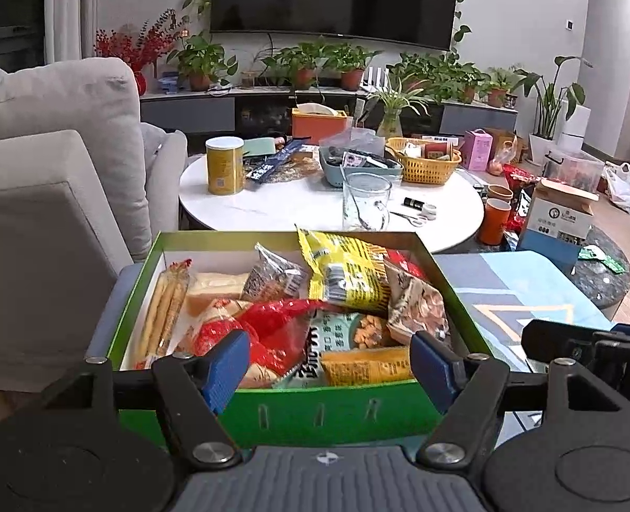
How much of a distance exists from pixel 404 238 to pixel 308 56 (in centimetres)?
204.5

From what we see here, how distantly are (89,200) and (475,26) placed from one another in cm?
281.1

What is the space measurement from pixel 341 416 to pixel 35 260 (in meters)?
0.40

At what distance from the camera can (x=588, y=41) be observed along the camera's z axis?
2736mm

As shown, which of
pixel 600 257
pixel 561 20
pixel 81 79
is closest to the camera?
pixel 81 79

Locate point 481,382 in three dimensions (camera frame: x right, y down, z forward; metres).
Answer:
(0.040, 0.031, 0.086)

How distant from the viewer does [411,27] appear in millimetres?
2216

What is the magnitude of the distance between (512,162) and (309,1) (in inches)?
67.35

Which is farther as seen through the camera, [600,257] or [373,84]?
[373,84]

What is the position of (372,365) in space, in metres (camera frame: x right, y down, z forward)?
(0.040, 0.077, 0.266)

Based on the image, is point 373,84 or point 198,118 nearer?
point 198,118

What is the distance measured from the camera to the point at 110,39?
5.882 feet

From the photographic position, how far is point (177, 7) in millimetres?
1881

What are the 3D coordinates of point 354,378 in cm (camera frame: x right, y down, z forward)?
(2.7, 8.4, 26.3)

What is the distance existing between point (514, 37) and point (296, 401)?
3.13 m

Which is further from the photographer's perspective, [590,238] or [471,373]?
[590,238]

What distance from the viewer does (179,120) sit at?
6.807 feet

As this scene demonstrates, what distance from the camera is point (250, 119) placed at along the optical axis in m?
2.20

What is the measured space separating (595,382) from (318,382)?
21.4 cm

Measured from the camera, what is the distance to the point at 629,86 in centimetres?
272.9

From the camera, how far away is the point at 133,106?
442 millimetres

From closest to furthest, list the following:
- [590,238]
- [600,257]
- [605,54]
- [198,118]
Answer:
[600,257]
[590,238]
[198,118]
[605,54]

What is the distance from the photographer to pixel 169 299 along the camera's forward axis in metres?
0.28
